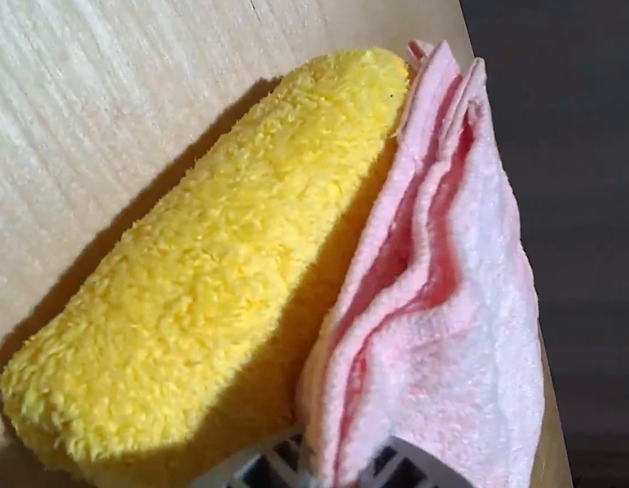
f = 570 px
**Question:** Find the distance between the point at (512, 104) and the camera.
**Answer:** 95.1 centimeters

**Question:** How much distance separates the camera from the point at (312, 260)?
**Answer:** 13.1 centimeters

**Question:** is there a yellow towel here
(Y/N)
**Answer:** Y

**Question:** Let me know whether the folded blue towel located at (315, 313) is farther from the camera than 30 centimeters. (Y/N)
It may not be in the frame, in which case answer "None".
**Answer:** None

